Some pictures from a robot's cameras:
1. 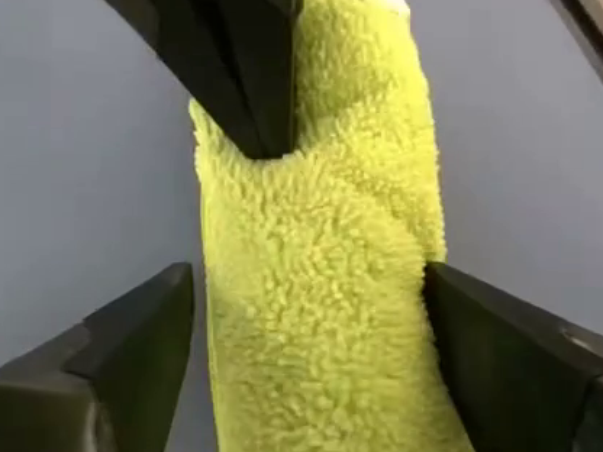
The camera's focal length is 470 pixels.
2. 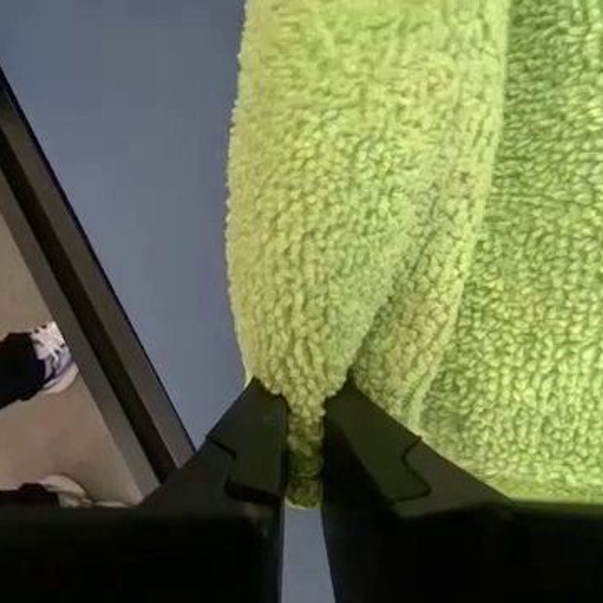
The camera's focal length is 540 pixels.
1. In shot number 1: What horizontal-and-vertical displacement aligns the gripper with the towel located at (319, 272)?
right: 2 millimeters, then up: 7 millimeters
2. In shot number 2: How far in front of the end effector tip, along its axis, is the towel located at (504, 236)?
6 millimeters
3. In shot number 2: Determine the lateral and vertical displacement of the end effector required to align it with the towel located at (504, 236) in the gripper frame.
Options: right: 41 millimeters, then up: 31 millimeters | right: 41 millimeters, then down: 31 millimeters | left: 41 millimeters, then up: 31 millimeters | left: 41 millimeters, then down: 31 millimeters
right: 41 millimeters, then up: 31 millimeters
